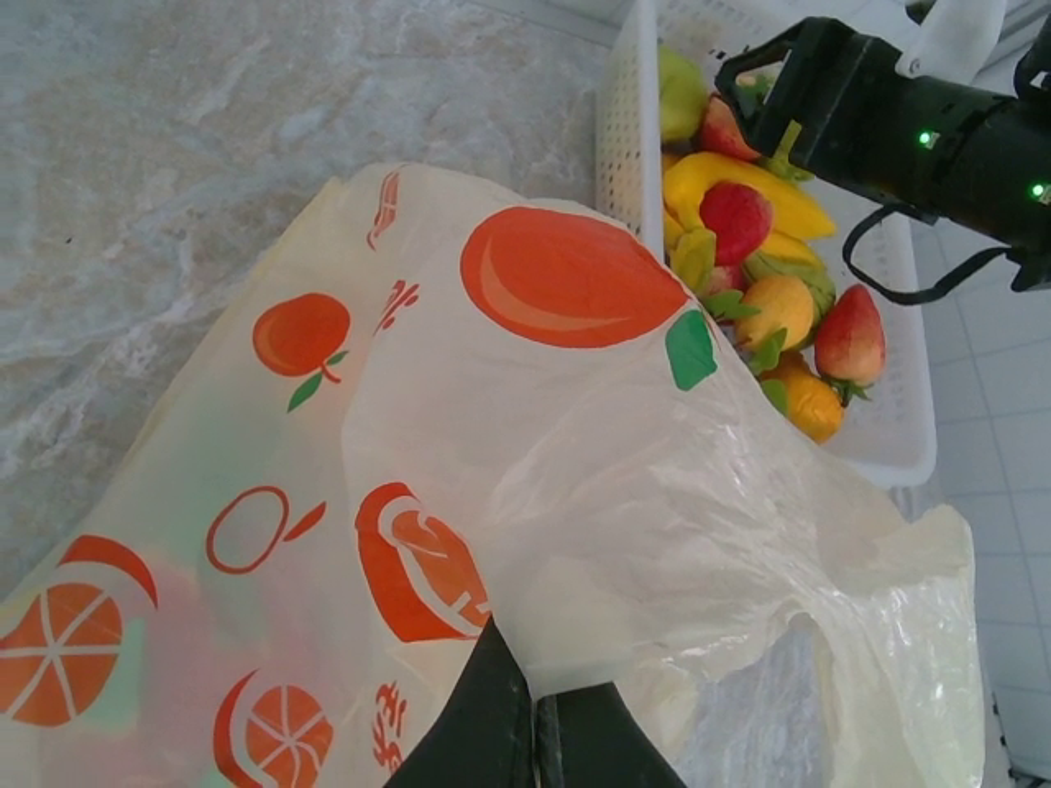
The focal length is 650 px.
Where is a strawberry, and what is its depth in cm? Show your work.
Pixel: (734, 212)
Edge pixels: (736, 184), (736, 265)
Span in pixels = 265 - 184 = 81 px
Real span ≈ 5.3 cm
Distance = focal length × real span / span in pixels = 650 × 5.3 / 81 = 42.5 cm
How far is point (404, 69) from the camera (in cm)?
41.8
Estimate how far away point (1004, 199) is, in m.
0.268
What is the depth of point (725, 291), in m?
0.417
